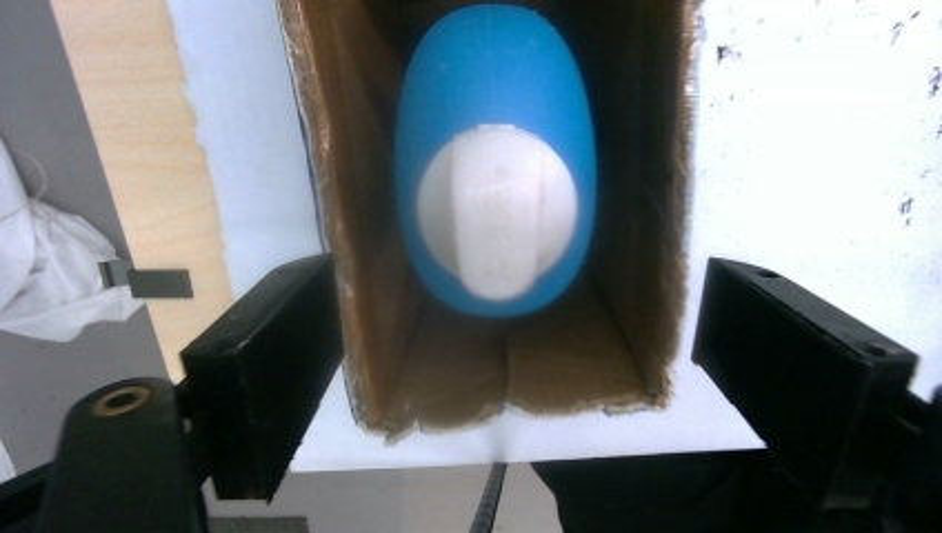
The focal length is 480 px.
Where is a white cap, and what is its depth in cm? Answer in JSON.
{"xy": [498, 203], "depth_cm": 8.9}
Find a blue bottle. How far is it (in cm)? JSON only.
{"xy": [496, 138], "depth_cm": 9.2}
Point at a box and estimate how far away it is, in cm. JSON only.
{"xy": [443, 365], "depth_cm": 17.3}
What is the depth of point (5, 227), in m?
0.93
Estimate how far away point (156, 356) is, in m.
1.06
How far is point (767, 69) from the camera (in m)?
0.26
